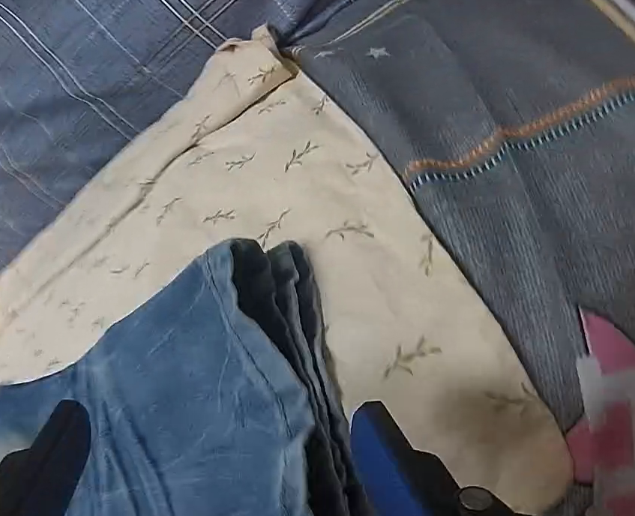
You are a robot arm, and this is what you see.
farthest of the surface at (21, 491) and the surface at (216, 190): The surface at (216, 190)
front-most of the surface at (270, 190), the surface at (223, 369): The surface at (223, 369)
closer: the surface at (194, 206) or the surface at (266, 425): The surface at (266, 425)
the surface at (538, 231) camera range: 17.7 centimetres
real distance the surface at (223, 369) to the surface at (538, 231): 15.5 centimetres
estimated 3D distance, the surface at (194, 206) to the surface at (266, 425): 18.1 centimetres
